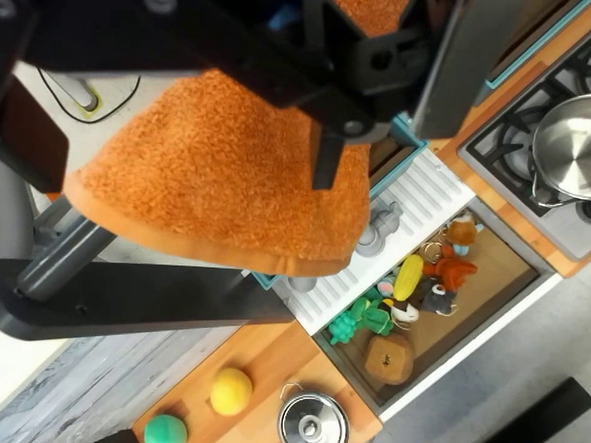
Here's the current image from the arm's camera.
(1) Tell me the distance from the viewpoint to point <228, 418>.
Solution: The range from the camera to point <228, 418> is 68.4 cm.
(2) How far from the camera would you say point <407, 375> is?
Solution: Point <407, 375> appears at a camera distance of 69.0 cm.
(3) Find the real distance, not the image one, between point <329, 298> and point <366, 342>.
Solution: In the real scene, point <329, 298> and point <366, 342> are separated by 11.1 cm, point to point.
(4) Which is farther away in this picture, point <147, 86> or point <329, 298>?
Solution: When point <147, 86> and point <329, 298> are compared by camera distance, the farther is point <147, 86>.
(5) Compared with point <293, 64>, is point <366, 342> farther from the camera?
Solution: yes
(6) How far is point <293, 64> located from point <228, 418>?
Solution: The distance of point <293, 64> from point <228, 418> is about 69.2 cm.
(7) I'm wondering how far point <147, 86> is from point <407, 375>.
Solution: Measured in 3D, the distance from point <407, 375> to point <147, 86> is 126.5 cm.
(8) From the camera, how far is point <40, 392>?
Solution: The estimated depth of point <40, 392> from the camera is 35.3 cm.
